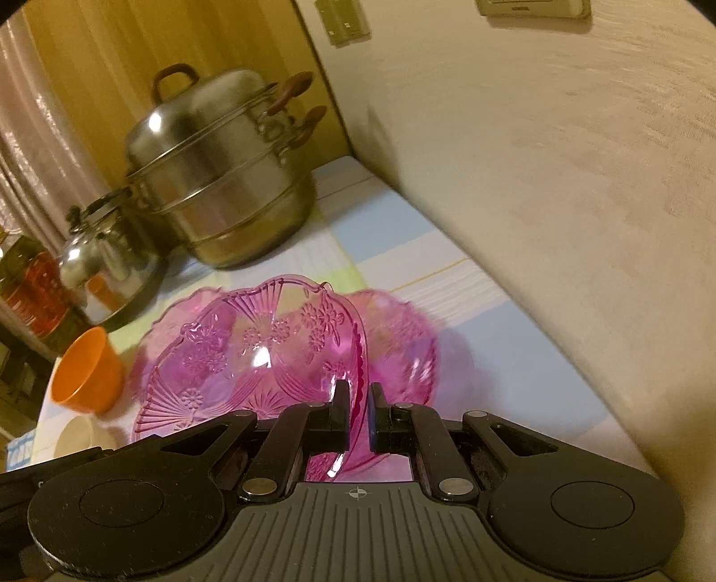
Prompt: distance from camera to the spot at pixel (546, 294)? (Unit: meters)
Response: I'd estimate 0.25m.

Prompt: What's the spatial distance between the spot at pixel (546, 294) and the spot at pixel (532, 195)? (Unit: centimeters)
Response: About 9cm apart.

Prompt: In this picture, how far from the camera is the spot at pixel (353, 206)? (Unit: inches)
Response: Close to 21in.

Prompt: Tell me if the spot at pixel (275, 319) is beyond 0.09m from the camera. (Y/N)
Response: Y

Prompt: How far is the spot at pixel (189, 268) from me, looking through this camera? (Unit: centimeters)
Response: It's 58cm away.

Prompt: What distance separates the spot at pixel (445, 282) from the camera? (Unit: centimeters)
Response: Around 35cm.

